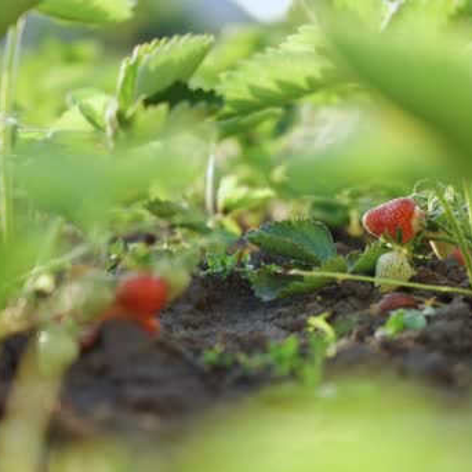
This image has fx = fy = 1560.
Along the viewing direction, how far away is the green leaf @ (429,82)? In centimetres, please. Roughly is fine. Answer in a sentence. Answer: The green leaf @ (429,82) has a depth from the camera of 53 centimetres.
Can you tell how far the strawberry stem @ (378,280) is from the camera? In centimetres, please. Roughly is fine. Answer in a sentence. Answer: In this image, the depth of the strawberry stem @ (378,280) is roughly 71 centimetres.
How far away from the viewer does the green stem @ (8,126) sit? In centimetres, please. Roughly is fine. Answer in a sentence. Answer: The green stem @ (8,126) sits 66 centimetres from the camera.
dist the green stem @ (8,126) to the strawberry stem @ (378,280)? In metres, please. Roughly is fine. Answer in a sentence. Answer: A straight line from the green stem @ (8,126) to the strawberry stem @ (378,280) would be 0.18 metres long.
